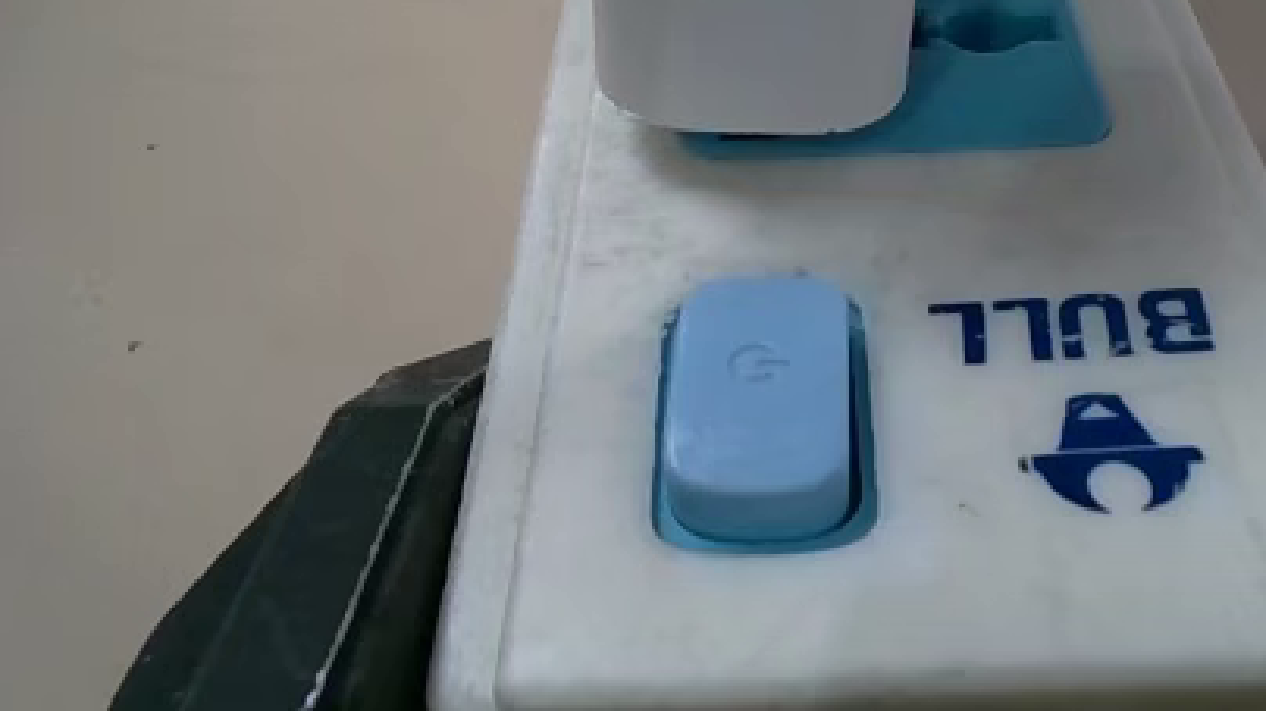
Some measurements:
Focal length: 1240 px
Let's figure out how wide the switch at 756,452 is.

About 1.1 cm, judging by the image.

